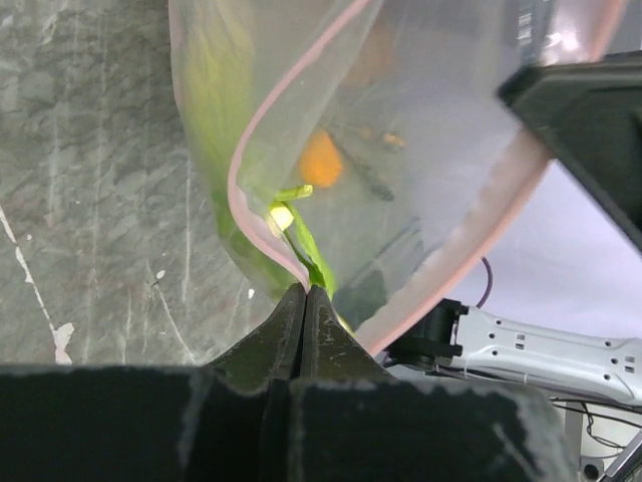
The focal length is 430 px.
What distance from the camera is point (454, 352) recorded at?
470 millimetres

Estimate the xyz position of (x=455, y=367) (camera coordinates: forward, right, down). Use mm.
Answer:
(481, 151, 141)

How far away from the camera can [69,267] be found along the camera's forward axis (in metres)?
0.278

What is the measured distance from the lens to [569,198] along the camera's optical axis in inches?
25.35

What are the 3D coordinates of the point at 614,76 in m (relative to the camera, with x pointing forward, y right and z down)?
(0.115, 0.080, -0.044)

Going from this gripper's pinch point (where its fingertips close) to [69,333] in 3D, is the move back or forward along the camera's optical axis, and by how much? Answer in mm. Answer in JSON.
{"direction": "forward", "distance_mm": 130}

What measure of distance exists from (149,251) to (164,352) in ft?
0.267

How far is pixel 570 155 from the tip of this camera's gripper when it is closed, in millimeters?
93

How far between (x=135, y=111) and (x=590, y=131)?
0.292 metres

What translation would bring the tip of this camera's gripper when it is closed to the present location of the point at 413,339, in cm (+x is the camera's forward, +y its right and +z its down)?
(34.1, 10.9, 9.4)

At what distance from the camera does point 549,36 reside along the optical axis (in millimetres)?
119

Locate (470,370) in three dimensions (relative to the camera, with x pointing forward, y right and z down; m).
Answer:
(0.480, 0.168, 0.144)

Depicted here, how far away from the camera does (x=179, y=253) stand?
35.1 cm

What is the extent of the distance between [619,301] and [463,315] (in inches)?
13.81

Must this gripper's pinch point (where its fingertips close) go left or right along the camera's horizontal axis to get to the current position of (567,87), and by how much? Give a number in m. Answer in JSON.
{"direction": "right", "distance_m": 0.071}

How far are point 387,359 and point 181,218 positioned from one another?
30.8 centimetres

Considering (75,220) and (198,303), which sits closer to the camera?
(75,220)

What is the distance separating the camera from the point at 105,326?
30.0cm

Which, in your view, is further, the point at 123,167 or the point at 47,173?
the point at 123,167

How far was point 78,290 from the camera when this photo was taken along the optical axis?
0.930 ft

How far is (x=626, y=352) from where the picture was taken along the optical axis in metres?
0.433

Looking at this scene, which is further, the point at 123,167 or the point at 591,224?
the point at 591,224

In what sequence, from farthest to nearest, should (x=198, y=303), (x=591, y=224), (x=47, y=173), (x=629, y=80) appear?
(x=591, y=224), (x=198, y=303), (x=47, y=173), (x=629, y=80)

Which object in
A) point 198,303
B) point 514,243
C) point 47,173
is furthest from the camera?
point 514,243

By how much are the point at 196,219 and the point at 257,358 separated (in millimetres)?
299

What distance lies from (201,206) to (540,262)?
1.900 ft

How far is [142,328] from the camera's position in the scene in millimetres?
325
